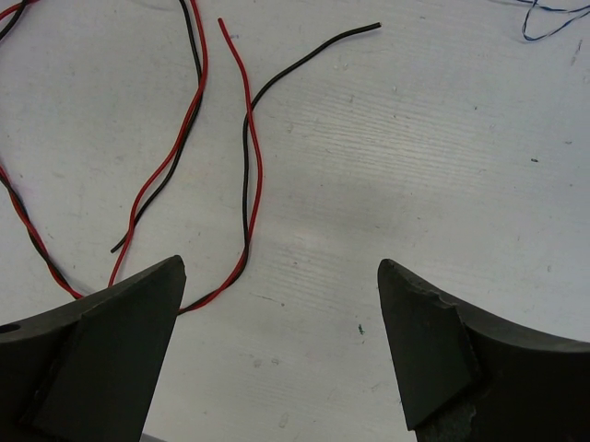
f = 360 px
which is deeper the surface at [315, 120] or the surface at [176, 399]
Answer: That's the surface at [176, 399].
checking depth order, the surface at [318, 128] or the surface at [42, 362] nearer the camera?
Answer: The surface at [42, 362] is closer to the camera.
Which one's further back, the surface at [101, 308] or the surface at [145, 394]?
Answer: The surface at [145, 394] is further.
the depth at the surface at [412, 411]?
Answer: It's roughly 0.107 metres from the lens.
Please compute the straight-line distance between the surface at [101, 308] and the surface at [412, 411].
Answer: Just about 0.092 metres.
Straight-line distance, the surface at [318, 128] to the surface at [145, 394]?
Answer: Just about 0.200 metres.
